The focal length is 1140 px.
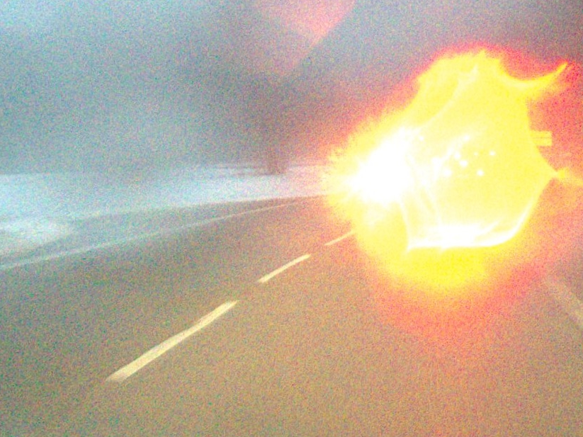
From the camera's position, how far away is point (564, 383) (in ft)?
26.7

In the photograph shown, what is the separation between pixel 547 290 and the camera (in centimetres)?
1370

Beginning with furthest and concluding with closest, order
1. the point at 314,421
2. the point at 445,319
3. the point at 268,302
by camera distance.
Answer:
the point at 268,302 → the point at 445,319 → the point at 314,421

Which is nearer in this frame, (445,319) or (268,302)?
(445,319)

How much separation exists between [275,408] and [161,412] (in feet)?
2.21

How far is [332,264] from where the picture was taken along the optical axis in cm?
1611

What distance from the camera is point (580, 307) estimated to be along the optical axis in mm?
12220

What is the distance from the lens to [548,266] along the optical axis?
17.3 metres

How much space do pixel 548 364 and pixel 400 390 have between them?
5.52 ft

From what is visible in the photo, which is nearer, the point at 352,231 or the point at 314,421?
the point at 314,421

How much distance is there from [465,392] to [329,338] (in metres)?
2.25

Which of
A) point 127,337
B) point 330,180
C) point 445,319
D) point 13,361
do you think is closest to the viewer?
point 13,361

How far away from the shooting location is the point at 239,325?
1046 centimetres

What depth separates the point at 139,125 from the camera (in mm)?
34266

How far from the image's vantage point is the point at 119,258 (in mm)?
16596

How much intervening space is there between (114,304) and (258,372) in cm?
399

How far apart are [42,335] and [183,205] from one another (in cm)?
2608

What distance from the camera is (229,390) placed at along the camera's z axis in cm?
758

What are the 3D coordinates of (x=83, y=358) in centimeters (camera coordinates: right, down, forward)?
(-151, 97, 863)

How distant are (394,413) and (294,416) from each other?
615 millimetres

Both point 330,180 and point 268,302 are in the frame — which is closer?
point 268,302

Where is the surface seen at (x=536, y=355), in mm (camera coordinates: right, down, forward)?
(1962, 1045, 9074)

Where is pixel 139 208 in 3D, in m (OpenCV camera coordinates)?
(-4.14, -0.27, 31.83)
